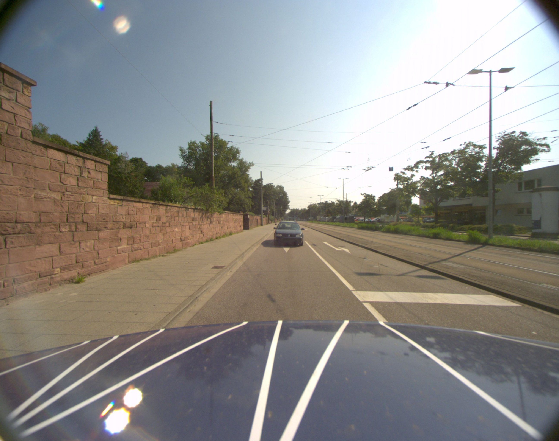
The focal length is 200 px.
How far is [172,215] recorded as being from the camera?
800 centimetres

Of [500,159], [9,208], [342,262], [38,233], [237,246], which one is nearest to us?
[9,208]

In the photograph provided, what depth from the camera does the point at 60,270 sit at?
13.2 feet

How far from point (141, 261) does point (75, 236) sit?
222cm

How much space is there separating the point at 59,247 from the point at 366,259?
9456 mm

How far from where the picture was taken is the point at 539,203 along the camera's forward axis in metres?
16.8

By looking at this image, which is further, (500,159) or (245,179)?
(245,179)

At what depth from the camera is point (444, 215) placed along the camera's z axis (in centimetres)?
3870

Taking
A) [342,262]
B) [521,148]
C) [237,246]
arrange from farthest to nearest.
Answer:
[521,148] > [237,246] > [342,262]

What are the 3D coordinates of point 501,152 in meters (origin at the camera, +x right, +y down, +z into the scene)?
(22.62, -7.12, 20.08)

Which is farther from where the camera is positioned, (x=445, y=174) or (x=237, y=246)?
(x=445, y=174)

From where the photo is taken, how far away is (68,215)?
4152 mm

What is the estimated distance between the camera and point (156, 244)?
704 centimetres

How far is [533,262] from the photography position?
7442 millimetres

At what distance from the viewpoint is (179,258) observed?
746cm

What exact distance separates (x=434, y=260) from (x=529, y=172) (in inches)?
1118

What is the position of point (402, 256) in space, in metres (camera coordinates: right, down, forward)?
(5.33, 1.50, 8.60)

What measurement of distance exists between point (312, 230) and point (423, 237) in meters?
14.4

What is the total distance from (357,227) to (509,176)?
1785 centimetres

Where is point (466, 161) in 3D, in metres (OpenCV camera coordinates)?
(21.25, -7.01, 22.48)

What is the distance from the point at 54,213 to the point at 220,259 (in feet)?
14.7

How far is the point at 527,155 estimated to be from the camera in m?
19.7

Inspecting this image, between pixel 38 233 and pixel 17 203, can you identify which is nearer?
pixel 17 203
